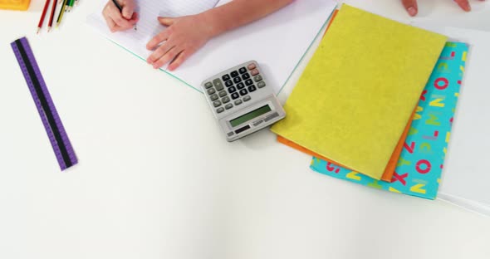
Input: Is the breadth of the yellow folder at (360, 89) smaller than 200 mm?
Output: no
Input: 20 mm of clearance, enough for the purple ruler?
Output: no
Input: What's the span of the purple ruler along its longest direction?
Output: Approximately 296 mm.
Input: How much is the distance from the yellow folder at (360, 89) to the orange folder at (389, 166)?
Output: About 174 mm apart.
